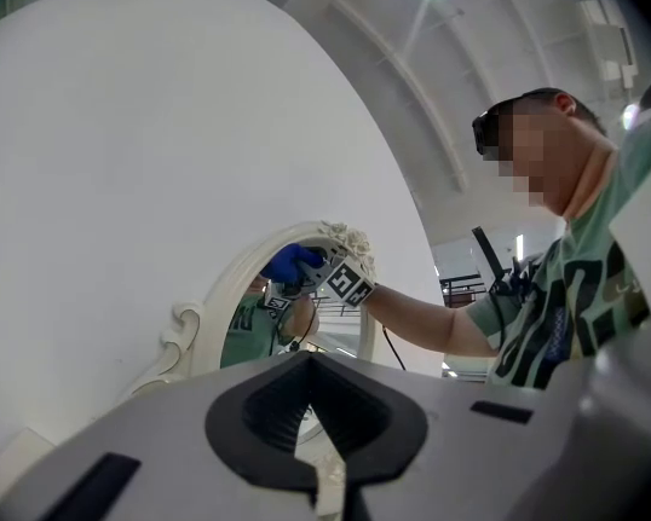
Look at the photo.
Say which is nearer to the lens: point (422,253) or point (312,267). point (312,267)
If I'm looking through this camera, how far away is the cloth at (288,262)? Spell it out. forty-one centimetres
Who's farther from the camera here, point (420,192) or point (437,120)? point (420,192)
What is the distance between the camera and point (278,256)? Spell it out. thirty-nine centimetres
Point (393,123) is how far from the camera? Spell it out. three hundred eighty-four centimetres
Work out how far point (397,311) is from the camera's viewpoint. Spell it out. thirty-nine centimetres
